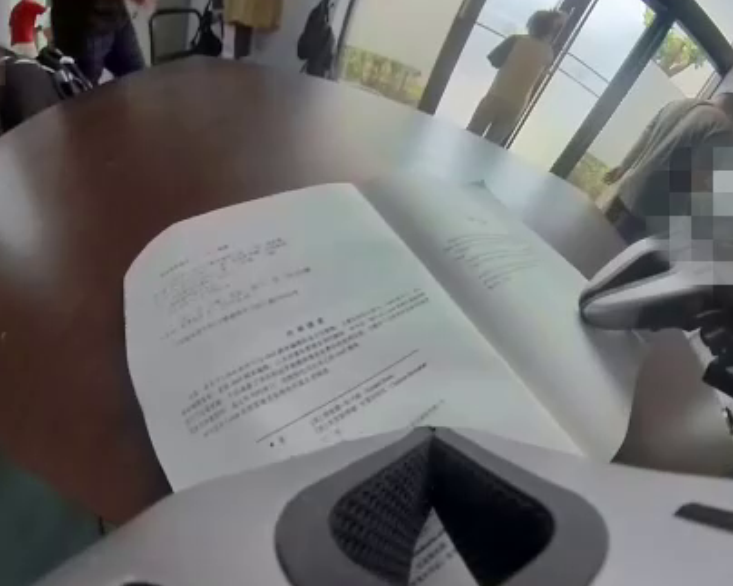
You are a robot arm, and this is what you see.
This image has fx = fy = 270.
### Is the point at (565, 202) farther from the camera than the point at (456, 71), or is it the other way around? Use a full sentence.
Between the point at (565, 202) and the point at (456, 71), the object deeper in the scene is the point at (456, 71).

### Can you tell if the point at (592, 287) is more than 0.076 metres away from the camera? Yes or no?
yes

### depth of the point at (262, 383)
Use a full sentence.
From the lens, the point at (262, 383) is about 0.138 metres away.

